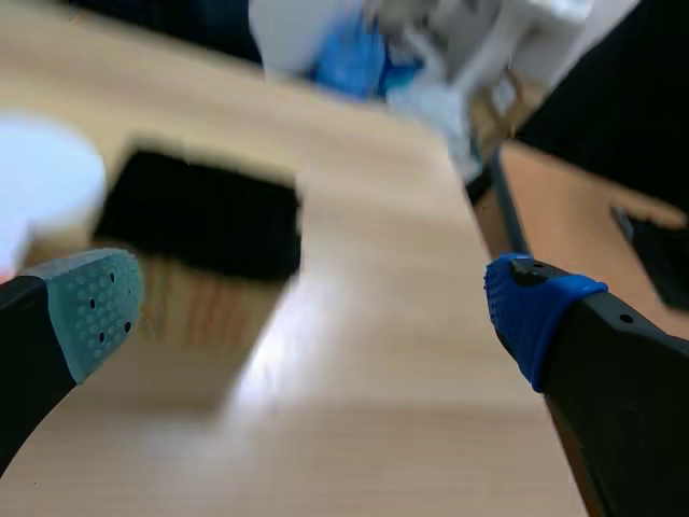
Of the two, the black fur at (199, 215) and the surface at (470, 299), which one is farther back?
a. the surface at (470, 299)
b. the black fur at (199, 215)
a. the surface at (470, 299)
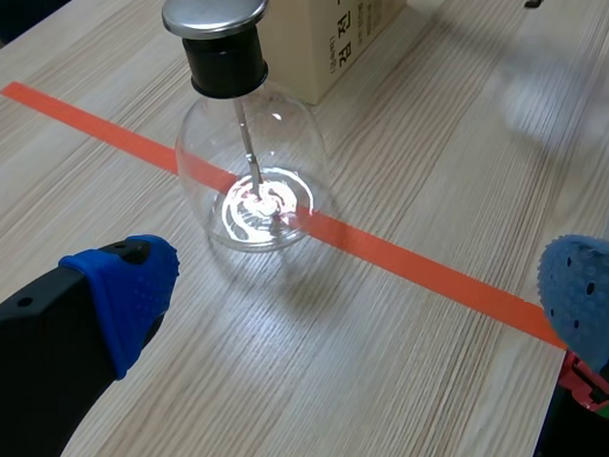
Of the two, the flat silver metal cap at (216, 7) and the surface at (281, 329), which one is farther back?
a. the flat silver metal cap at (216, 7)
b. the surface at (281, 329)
b. the surface at (281, 329)
